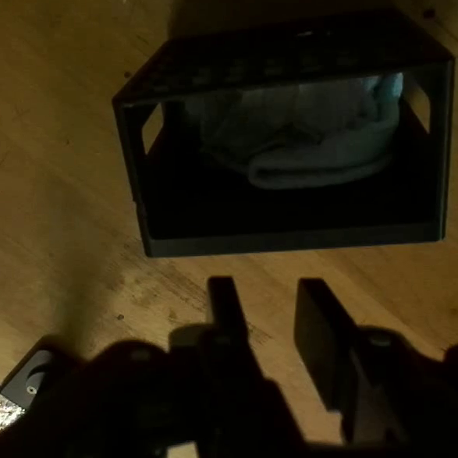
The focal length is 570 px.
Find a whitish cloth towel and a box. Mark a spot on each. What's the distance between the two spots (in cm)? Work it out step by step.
Whitish cloth towel: pixel (302, 135), depth ≈ 28.7 cm
Box: pixel (208, 215), depth ≈ 26.8 cm
Offset in the image plane ≈ 6.3 cm
Depth offset = 28.7 − 26.8 = 1.9 cm
Total distance = √(offset in the image plane² + depth offset²) = √(6.3² + 1.9²) = 6.6 cm
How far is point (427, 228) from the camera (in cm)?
22.4
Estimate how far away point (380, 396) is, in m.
0.10
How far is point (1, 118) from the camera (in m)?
0.40
